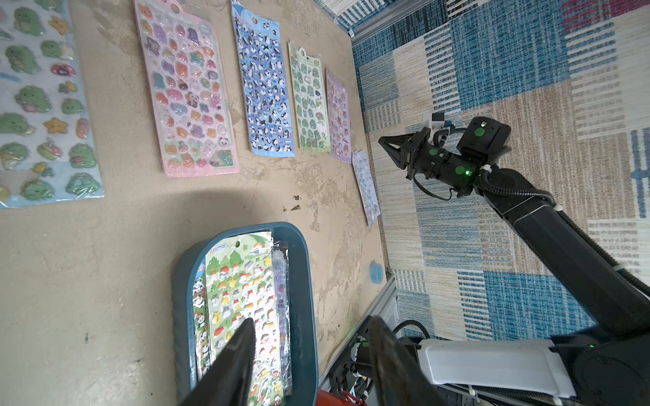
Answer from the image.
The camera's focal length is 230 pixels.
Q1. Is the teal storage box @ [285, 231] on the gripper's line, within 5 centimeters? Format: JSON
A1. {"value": false}

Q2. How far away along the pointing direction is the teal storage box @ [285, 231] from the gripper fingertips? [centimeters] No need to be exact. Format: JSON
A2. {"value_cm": 20}

